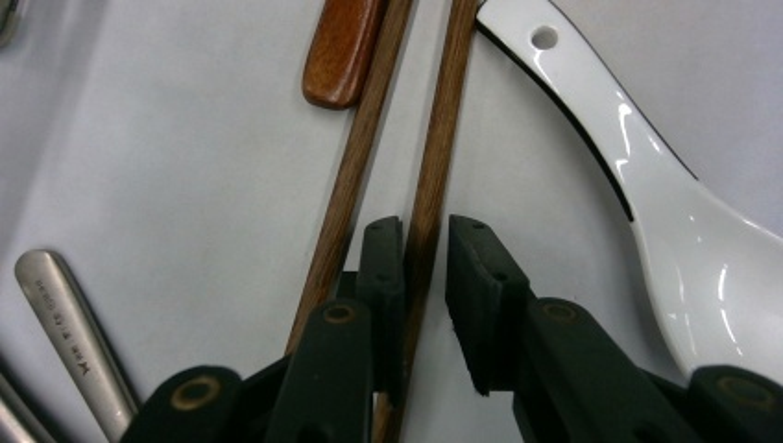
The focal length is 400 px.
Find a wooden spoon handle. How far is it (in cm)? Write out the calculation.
Position in the image: (340, 50)
Opposite edges: (313, 42), (370, 58)
Size in the image = sqrt((370 - 313)**2 + (58 - 42)**2) = 59 px
Physical size ~ 1.6 cm
Distance from the camera = focal length * physical size / size in the image = 400 * 1.6 / 59 = 10.8 cm
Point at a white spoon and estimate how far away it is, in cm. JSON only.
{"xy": [665, 213], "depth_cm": 9.8}
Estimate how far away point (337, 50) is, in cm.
10.5
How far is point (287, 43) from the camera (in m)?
0.111
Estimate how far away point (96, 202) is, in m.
0.114
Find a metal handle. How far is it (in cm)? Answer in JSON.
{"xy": [69, 323], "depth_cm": 11.2}
